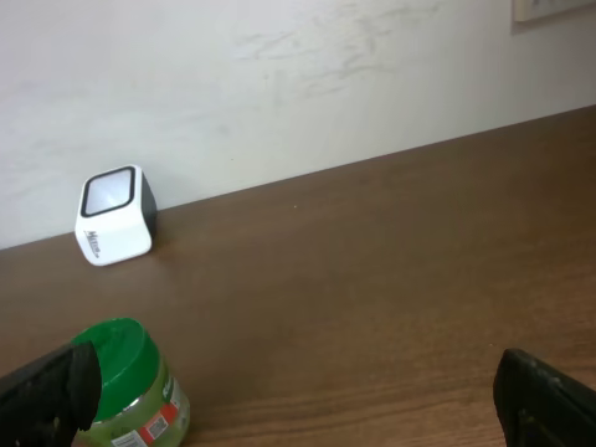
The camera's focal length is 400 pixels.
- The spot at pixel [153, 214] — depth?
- Approximately 59 cm.
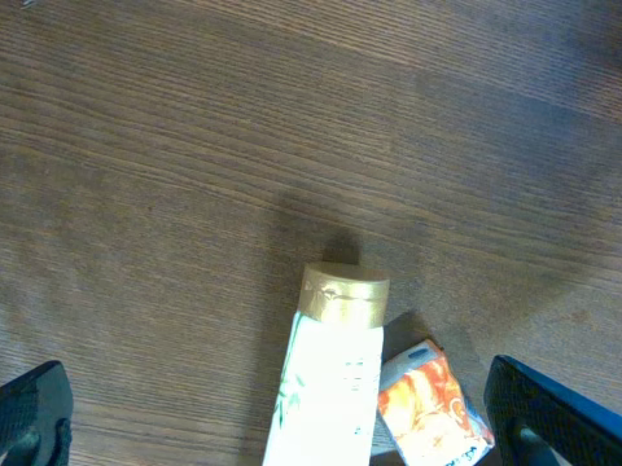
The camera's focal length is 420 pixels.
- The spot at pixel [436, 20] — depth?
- Approximately 26 cm.
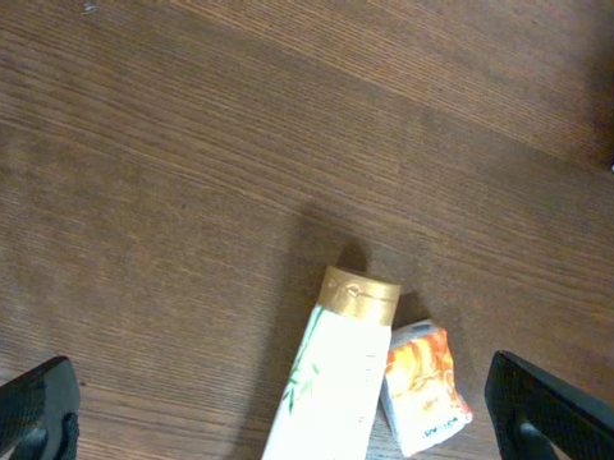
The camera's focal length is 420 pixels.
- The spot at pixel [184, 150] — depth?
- Approximately 26 cm.
